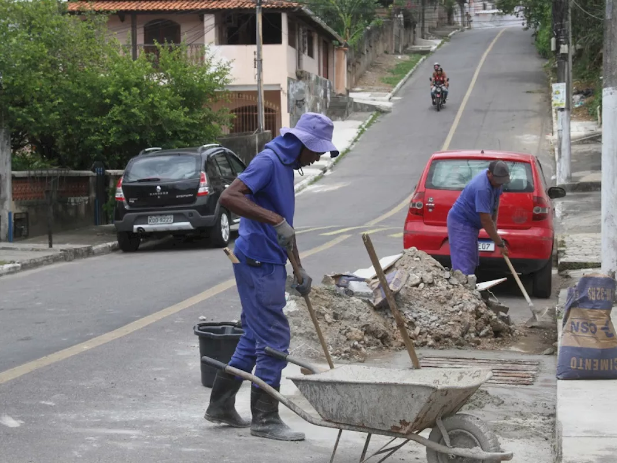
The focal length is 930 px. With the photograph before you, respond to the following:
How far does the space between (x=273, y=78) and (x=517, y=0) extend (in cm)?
1769

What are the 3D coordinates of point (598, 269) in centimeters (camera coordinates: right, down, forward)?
(391, 51, 1238)

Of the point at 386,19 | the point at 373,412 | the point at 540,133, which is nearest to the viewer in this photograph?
the point at 373,412

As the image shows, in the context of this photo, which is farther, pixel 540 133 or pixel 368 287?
pixel 540 133

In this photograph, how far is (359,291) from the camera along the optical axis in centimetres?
925

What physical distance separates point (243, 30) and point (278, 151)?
3522 cm

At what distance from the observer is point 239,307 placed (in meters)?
10.3

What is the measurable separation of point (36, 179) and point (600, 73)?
26103mm

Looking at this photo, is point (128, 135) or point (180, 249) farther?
point (128, 135)

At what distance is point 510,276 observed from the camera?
39.8 feet

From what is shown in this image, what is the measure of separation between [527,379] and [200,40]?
108ft

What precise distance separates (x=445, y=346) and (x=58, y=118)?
13.5 meters

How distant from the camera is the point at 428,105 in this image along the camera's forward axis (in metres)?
42.3

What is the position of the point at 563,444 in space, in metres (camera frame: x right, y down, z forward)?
(1.33, 1.11, 4.81)

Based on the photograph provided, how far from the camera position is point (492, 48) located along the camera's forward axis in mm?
60947

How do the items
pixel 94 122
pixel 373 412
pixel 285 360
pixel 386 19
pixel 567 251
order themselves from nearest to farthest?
1. pixel 373 412
2. pixel 285 360
3. pixel 567 251
4. pixel 94 122
5. pixel 386 19

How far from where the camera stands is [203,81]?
2231 cm

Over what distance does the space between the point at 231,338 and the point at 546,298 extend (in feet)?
19.3

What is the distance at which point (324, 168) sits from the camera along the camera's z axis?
32122mm

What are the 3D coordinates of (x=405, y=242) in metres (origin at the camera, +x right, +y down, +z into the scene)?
(1.20, 0.14, 11.42)

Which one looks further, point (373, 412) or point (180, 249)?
point (180, 249)

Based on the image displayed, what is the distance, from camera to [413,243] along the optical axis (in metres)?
11.4

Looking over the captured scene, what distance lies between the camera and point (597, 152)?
29824mm
